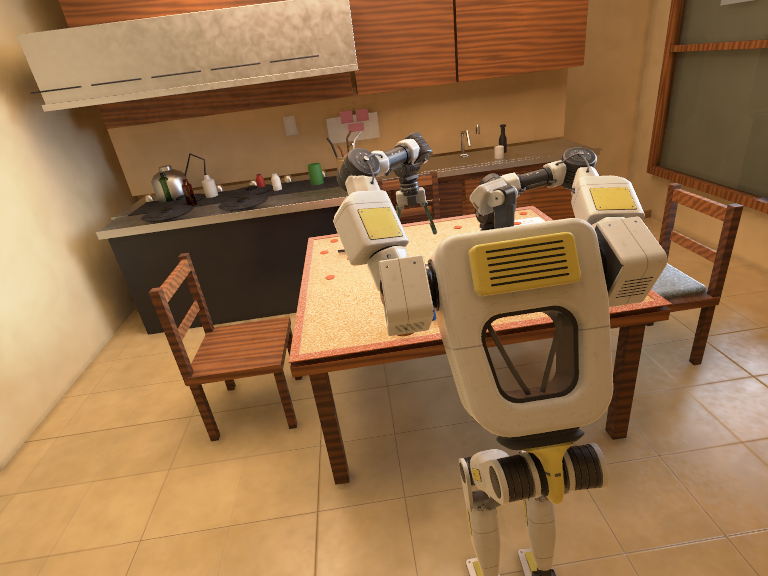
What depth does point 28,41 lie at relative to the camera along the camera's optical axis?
277.0 cm

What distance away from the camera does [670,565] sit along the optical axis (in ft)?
5.453

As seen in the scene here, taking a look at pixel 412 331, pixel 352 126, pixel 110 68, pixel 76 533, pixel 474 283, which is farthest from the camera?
pixel 352 126

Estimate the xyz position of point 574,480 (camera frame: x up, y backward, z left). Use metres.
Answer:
(-0.460, -1.073, -0.455)

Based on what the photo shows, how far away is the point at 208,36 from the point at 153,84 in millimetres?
483

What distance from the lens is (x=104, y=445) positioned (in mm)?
2588

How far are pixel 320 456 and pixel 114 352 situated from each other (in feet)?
7.118

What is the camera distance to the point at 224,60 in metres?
2.915

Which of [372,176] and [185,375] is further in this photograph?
[185,375]

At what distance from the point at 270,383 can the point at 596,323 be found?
2297mm

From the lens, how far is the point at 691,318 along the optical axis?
3.022 meters

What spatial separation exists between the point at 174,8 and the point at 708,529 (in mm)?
4359

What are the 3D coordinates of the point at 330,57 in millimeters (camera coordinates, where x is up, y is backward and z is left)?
(1522, -2965, 353)

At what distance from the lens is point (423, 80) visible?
364.1 cm

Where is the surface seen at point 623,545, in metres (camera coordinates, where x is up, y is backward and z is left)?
(-1.001, -1.746, -0.931)

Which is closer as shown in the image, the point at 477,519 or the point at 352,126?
the point at 477,519

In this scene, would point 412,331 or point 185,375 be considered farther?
point 185,375

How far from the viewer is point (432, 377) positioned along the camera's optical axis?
2.788 meters

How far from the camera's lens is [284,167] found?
414.8 centimetres

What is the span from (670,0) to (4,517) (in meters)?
6.018

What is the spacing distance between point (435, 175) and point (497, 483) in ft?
9.208

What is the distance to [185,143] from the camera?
13.046 ft

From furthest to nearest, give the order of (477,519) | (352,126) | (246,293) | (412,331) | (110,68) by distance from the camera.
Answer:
(352,126)
(246,293)
(110,68)
(477,519)
(412,331)
